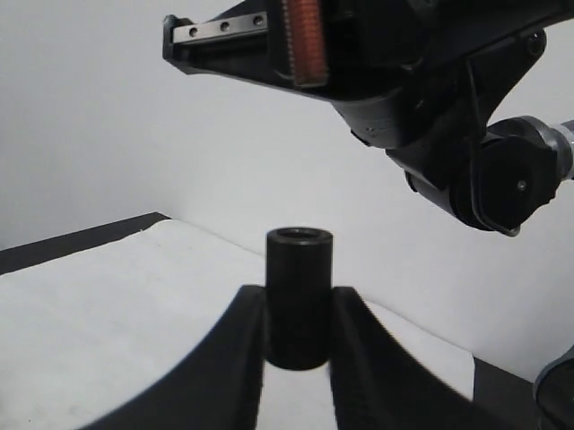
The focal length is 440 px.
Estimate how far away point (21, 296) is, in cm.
54.8
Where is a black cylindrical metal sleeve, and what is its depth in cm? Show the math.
Position in the image: (299, 265)
Edges: (299, 227), (299, 370)
Apparent span = 370 - 227 = 143 px
Physical span: about 3.5 cm
Depth = focal length * physical span / apparent span = 440 * 3.5 / 143 = 10.8 cm
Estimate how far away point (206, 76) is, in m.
0.80
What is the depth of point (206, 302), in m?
0.65
